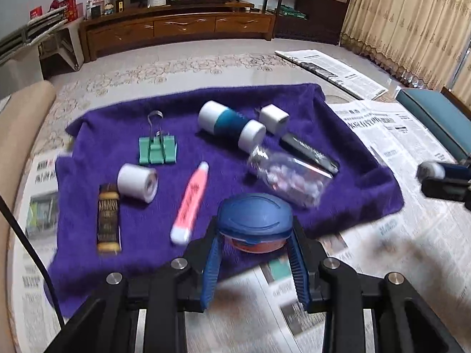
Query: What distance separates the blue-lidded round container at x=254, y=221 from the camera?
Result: Roughly 9.5 cm from the viewpoint.
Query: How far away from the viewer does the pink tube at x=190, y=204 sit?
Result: I'd estimate 18.5 cm.
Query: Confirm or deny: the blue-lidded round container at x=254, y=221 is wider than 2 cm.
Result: yes
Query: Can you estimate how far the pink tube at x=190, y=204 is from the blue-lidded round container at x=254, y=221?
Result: I get 10.6 cm.
